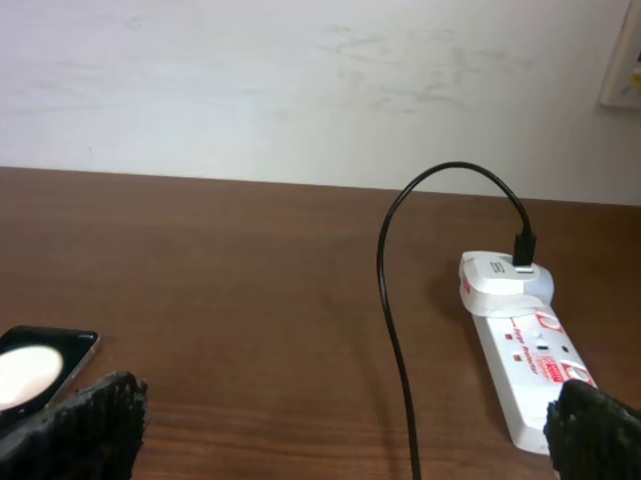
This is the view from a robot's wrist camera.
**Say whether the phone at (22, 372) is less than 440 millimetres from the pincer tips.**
yep

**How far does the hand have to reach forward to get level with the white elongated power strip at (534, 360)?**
about 17.2 centimetres

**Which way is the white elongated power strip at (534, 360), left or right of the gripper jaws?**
right

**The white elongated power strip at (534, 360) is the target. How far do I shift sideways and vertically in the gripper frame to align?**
right: 12.9 centimetres, down: 13.5 centimetres

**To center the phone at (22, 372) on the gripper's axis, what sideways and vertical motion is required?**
left: 22.8 centimetres, down: 13.5 centimetres

